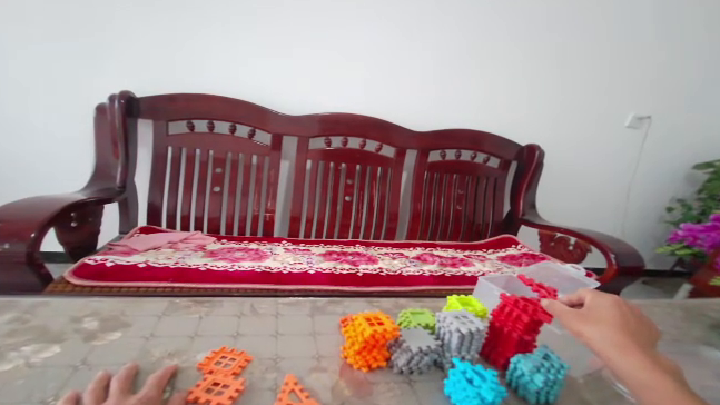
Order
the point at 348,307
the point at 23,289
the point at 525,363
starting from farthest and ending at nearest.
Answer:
the point at 23,289
the point at 348,307
the point at 525,363

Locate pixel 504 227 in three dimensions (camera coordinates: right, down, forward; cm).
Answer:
(66.2, 15.4, 160.7)

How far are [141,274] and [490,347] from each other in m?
0.818

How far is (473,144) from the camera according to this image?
153.9cm

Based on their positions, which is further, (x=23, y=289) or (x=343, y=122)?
(x=343, y=122)

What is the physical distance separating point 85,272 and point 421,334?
2.724 ft

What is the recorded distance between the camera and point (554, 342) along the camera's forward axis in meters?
0.581

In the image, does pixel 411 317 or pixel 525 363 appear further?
pixel 411 317

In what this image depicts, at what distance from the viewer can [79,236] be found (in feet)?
3.260

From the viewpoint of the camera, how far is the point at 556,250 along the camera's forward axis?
1.417 m

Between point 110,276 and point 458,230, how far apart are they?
1.271m

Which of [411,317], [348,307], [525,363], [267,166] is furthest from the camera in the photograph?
[267,166]

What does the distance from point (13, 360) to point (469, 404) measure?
0.549 m

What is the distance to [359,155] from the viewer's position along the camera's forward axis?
1431mm

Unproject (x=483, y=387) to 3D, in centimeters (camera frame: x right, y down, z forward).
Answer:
(14.5, 28.7, 38.9)

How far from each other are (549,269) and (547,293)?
0.300 meters

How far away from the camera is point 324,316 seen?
569 millimetres

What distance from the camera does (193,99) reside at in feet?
4.122

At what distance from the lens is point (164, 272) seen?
0.866 metres

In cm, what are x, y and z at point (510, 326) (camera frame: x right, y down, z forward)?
(20.6, 22.4, 46.3)

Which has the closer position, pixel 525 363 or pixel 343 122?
pixel 525 363

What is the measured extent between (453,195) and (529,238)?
431 mm

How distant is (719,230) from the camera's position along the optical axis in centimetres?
69.5
